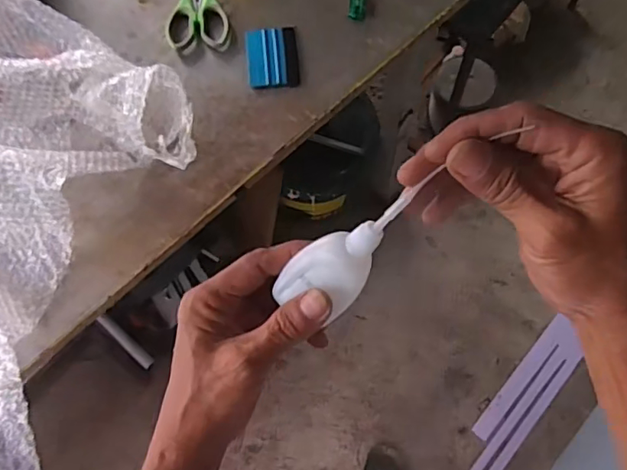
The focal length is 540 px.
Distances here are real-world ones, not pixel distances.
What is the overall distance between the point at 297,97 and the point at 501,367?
36.42 inches

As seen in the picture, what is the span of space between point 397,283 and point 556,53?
0.919 meters

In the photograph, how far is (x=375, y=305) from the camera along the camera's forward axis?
1.403 metres

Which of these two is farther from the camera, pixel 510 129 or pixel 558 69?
pixel 558 69

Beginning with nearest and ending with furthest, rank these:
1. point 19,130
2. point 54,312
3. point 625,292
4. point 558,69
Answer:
point 625,292 < point 54,312 < point 19,130 < point 558,69

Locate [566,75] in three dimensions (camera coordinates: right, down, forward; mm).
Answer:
(786, -493, 1641)

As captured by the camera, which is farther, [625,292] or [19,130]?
[19,130]

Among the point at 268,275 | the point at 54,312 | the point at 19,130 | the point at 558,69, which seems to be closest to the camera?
the point at 268,275

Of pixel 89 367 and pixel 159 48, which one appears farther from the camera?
pixel 89 367

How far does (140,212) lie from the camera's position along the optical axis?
29.52 inches

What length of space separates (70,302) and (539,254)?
60.6 centimetres

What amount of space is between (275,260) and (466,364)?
3.754 ft

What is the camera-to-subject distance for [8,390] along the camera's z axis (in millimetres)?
625

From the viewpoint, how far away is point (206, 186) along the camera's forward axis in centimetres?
72.9

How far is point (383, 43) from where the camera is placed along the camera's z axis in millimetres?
802

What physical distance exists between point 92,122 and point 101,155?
57 mm

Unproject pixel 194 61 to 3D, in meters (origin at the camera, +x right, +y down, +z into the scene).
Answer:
(-0.170, -0.249, 0.803)

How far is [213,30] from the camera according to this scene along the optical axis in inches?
32.02

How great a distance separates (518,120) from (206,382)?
0.218 metres

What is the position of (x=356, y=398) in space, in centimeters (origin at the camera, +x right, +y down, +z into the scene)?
(11.4, 42.5, 136.3)

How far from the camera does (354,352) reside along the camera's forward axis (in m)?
1.395

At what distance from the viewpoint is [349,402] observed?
1.360m

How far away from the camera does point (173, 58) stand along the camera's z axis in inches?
31.59
